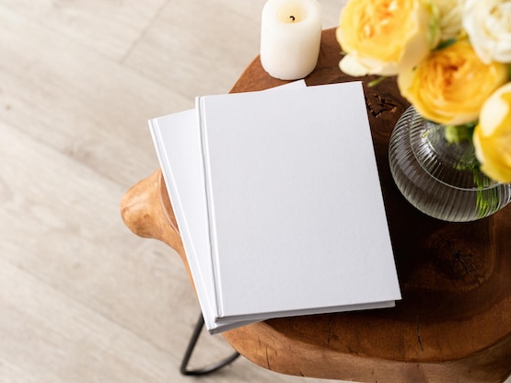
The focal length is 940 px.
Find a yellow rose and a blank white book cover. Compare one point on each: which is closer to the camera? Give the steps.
Yellow rose: at (451, 84), depth ≈ 65.4 cm
Blank white book cover: at (191, 200), depth ≈ 85.4 cm
Comparison: 65.4 < 85.4
Closer: yellow rose
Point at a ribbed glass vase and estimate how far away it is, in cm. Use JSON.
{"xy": [442, 172], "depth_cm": 80.2}
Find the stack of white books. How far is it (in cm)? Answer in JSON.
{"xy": [278, 203], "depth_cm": 83.5}
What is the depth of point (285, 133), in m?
0.862
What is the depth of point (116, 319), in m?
1.304
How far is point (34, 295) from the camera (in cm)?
131.9
